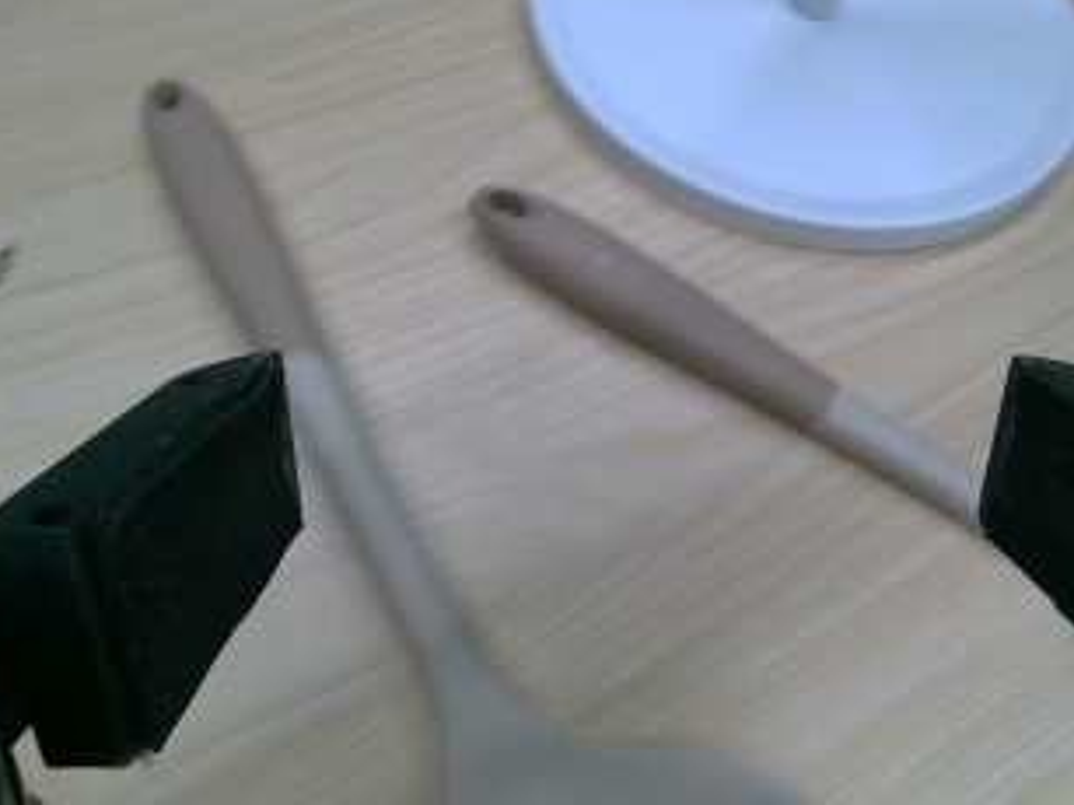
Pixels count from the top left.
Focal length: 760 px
### how long the tan handle at pixel (x=568, y=253) is?
11.6 centimetres or so.

### What's the tan handle at pixel (x=568, y=253)'s width?
Looks like 2.1 centimetres.

